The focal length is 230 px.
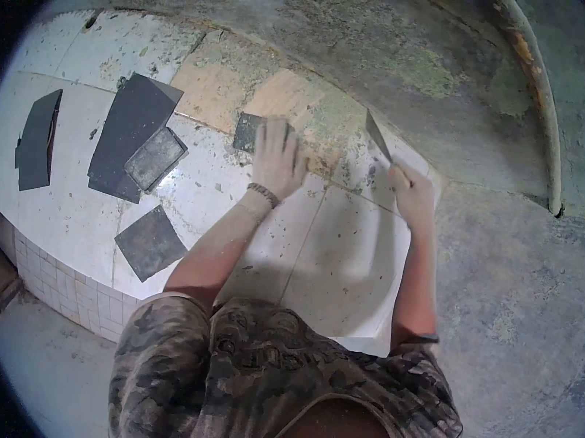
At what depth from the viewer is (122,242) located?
0.374 metres

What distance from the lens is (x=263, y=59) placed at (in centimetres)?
37.9

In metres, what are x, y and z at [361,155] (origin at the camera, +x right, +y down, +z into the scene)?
(0.161, -0.152, 0.499)

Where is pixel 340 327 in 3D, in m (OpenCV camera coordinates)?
(0.134, 0.320, 0.595)

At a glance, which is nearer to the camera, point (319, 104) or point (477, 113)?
point (477, 113)

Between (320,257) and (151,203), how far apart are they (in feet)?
1.285

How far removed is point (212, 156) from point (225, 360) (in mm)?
348

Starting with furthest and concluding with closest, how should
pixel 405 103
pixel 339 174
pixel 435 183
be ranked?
pixel 435 183 > pixel 339 174 > pixel 405 103

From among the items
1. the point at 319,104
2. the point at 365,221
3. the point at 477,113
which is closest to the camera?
the point at 477,113

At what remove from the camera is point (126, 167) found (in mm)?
340

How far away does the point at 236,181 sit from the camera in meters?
0.429

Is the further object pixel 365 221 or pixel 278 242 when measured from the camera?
pixel 365 221

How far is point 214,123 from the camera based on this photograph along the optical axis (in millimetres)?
389

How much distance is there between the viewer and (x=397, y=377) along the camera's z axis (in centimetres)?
22.6

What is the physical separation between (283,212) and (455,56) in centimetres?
42.6

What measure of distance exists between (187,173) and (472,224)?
73.4 centimetres

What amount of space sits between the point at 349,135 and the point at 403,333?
42.8 cm

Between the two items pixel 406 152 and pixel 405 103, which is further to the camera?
pixel 406 152

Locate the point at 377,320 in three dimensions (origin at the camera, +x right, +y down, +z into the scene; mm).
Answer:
(277, 340, 659)

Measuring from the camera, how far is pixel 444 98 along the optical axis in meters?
0.281

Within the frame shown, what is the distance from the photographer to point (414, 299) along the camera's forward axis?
0.307 metres

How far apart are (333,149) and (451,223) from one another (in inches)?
17.22

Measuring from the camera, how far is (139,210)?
37.6 cm
